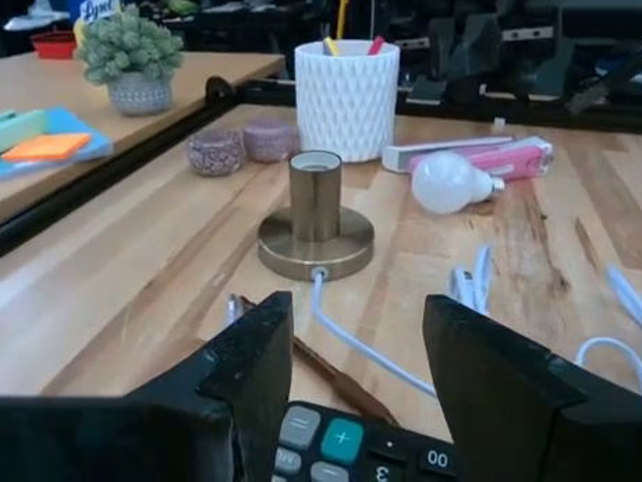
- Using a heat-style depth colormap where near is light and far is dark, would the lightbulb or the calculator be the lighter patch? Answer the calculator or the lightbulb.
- The calculator
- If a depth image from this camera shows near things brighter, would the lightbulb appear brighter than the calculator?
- No
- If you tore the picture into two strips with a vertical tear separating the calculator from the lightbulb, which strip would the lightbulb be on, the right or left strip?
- Right
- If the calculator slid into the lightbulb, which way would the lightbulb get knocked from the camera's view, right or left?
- Right
